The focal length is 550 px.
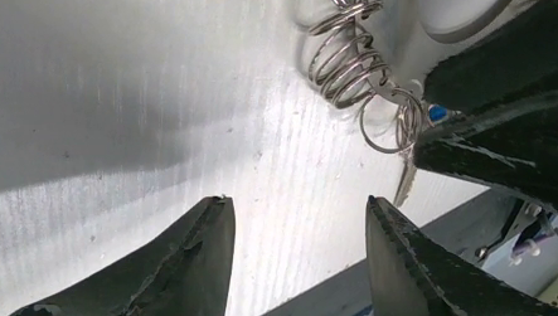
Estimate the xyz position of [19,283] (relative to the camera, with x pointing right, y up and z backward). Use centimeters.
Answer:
(-6.9, -3.3, -15.1)

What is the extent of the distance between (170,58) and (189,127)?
0.081 feet

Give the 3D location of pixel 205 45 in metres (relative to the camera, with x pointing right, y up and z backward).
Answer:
(-0.020, 0.030, -0.149)

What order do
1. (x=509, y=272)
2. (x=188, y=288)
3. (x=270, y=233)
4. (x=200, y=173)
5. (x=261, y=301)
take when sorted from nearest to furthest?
(x=188, y=288) → (x=200, y=173) → (x=270, y=233) → (x=261, y=301) → (x=509, y=272)

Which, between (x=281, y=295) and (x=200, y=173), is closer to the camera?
(x=200, y=173)

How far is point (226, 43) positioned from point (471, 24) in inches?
4.58

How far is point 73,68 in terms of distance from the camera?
0.127 metres

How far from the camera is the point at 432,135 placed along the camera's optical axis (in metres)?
0.165

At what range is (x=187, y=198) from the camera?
0.581 ft

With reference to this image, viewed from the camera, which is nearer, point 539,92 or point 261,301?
point 539,92

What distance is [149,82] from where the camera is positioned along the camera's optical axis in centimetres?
14.3

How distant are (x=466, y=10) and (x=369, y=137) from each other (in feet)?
0.209

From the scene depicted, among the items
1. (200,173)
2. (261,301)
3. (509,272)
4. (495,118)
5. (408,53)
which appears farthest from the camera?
(509,272)

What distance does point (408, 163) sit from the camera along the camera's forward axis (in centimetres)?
26.5

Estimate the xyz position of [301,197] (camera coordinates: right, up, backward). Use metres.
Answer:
(0.009, -0.015, -0.223)

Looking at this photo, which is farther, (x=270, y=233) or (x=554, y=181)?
(x=270, y=233)

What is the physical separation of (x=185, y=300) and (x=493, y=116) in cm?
9.7

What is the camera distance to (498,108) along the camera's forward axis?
0.473 feet

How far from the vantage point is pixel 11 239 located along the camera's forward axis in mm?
142

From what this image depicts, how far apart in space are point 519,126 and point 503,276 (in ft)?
1.408

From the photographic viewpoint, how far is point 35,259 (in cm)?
15.0

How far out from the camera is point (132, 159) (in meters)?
0.154

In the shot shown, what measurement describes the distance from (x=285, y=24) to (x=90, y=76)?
0.196ft
